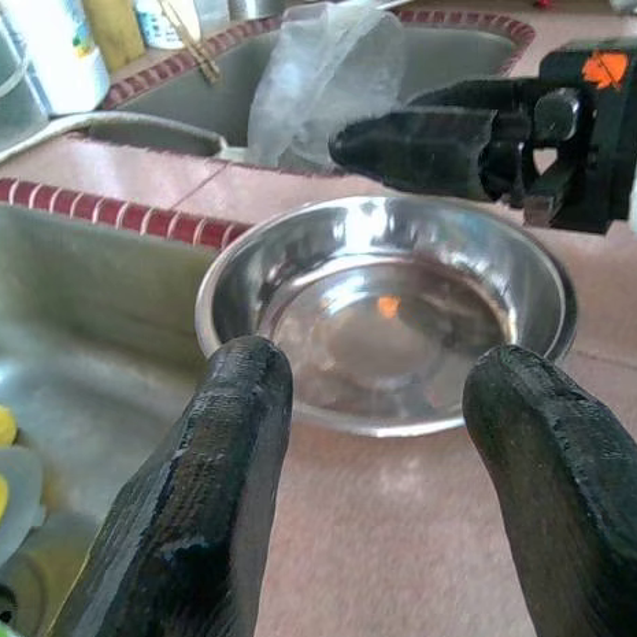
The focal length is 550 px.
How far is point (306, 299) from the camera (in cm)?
26.5
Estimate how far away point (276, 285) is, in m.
0.27
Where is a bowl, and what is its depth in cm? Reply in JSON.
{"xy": [382, 295], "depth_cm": 25.1}
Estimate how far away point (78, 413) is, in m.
0.42
